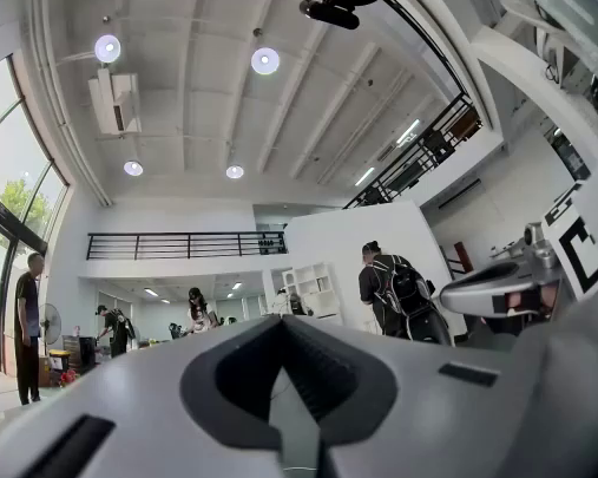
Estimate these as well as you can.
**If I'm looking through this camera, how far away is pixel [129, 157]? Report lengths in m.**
It's about 3.45 meters away.

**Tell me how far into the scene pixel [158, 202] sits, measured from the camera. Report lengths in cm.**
Around 422 centimeters.

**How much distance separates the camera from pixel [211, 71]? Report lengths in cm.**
270 centimeters, roughly.

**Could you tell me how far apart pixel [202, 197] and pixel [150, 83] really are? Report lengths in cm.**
Roughly 339 centimeters in a straight line.

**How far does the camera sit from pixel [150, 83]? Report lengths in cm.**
It's 227 centimeters away.

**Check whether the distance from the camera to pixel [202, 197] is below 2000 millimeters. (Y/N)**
N

